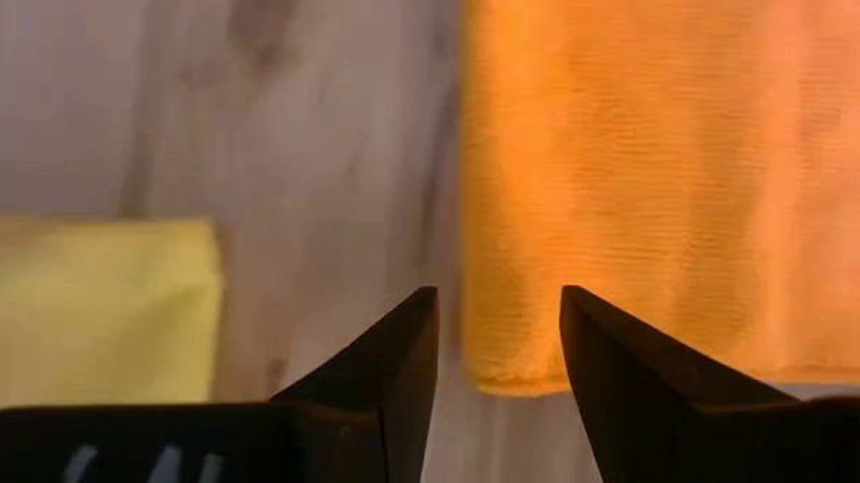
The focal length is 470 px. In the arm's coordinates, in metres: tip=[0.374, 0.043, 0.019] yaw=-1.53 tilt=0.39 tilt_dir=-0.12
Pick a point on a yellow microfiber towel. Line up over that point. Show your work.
Yellow microfiber towel: at (106, 287)
Spot straight below the gripper: (502, 299)
Error right in the image ≈ -0.107 m
Error up in the image ≈ 0.002 m
Image right, in the arm's axes = (cos(yaw), sin(yaw)) = (cos(-1.53), sin(-1.53)) = (0.041, -0.999)
Image up, in the arm's axes = (-sin(yaw), cos(yaw)) = (0.999, 0.041)
Move = error right × image right + error up × image up = -0.107 × (0.041, -0.999) + 0.002 × (0.999, 0.041) = (-0.002, 0.107) m
Goal = tip + move = (0.374, 0.043) + (-0.002, 0.107) = (0.372, 0.150) m
Distance to move = √((-0.002)² + 0.107²) = 0.107 m
Lined up before moving (within 0.02 m)? 0.107 ≥ 0.02, so no
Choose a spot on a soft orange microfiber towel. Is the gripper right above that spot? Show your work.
Soft orange microfiber towel: at (687, 136)
Spot straight below the gripper: (502, 299)
Error right in the image ≈ 0.053 m
Error up in the image ≈ 0.045 m
Image right, in the arm's axes = (cos(yaw), sin(yaw)) = (cos(-1.53), sin(-1.53)) = (0.041, -0.999)
Image up, in the arm's axes = (-sin(yaw), cos(yaw)) = (0.999, 0.041)
Move = error right × image right + error up × image up = 0.053 × (0.041, -0.999) + 0.045 × (0.999, 0.041) = (0.047, -0.051) m
Goal = tip + move = (0.374, 0.043) + (0.047, -0.051) = (0.421, -0.008) m
Distance to move = √(0.047² + (-0.051)²) = 0.069 m
Lined up (within 0.02 m)? 0.069 ≥ 0.02, so no
